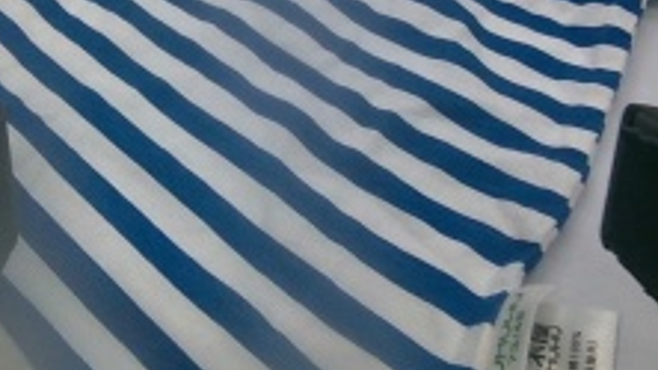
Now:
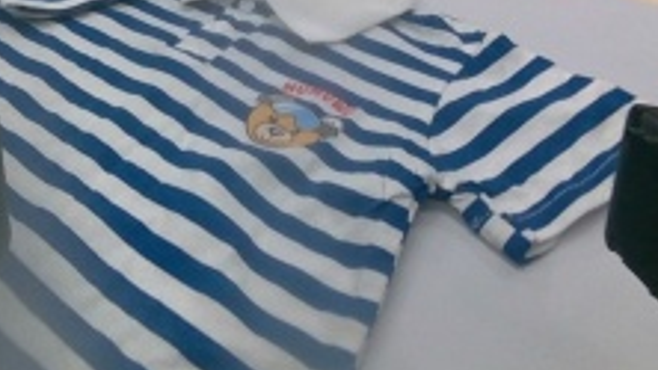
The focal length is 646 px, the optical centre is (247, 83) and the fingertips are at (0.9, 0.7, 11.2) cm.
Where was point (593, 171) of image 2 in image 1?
out of view
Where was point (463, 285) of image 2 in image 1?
out of view
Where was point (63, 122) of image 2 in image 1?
out of view
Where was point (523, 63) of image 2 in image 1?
out of view
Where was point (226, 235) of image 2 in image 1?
[454, 14]
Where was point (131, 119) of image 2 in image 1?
out of view
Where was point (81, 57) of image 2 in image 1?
out of view
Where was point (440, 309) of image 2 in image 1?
out of view
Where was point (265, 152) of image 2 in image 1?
out of view
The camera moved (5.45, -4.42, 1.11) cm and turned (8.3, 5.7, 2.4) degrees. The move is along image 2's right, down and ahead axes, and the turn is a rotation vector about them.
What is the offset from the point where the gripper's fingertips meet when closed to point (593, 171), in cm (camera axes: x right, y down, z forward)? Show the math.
In image 1: out of view, so can't triangulate
Depth by eye ~ 23.8 cm
Right of the camera = (x - centre x) * depth / focal length = (593 - 247) * 23.8 / 646 = 12.7 cm
Down from the camera = (y - centre y) * depth / focal length = (171 - 83) * 23.8 / 646 = 3.2 cm
From the fingertips = (right, down, depth) - fingertips = (12.7, 3.2, 23.8) - (0.9, 0.7, 11.2) = (11.8, 2.5, 12.6) cm
Between the fingers? no
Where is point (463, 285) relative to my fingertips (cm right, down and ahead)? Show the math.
In image 1: out of view, so can't triangulate
Depth by eye ~ 20.0 cm
Right of the camera = (x - centre x) * depth / focal length = (463 - 247) * 20.0 / 646 = 6.7 cm
Down from the camera = (y - centre y) * depth / focal length = (285 - 83) * 20.0 / 646 = 6.3 cm
From the fingertips = (right, down, depth) - fingertips = (6.7, 6.3, 20.0) - (0.9, 0.7, 11.2) = (5.8, 5.6, 8.8) cm
Between the fingers? no
